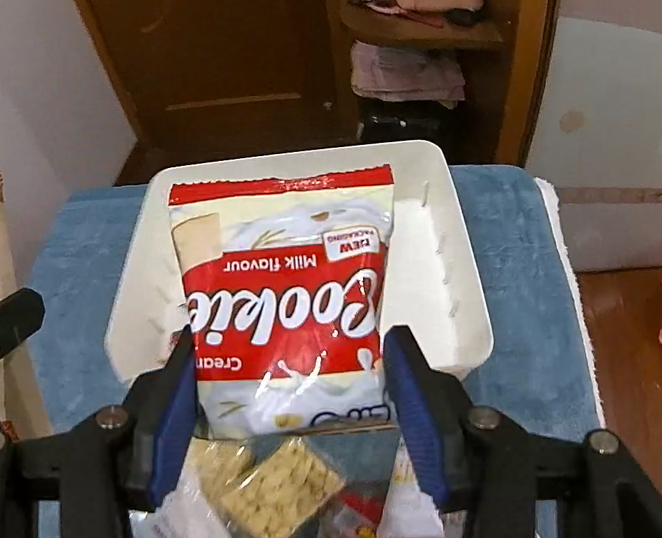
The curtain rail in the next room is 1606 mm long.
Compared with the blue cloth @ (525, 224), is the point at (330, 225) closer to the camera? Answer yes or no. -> Yes
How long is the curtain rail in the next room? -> The curtain rail is 1606 mm long.
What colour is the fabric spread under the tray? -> Blue
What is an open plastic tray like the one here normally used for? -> Holding or storing items
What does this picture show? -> A black gripper holds a red and cream snack packet labelled Cookie, upside down, over a white tray on a blue cloth, with more packets below.
